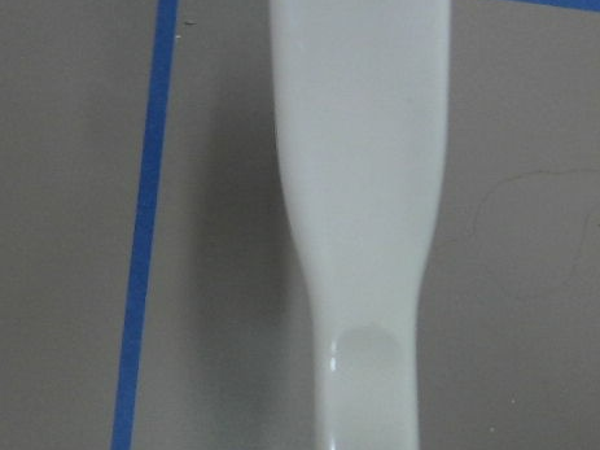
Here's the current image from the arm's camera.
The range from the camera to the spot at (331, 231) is 11.8 centimeters.
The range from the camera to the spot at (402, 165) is 11.5 centimeters.
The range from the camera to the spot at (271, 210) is 31.4 centimeters.
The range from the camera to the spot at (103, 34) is 29.9 centimeters.
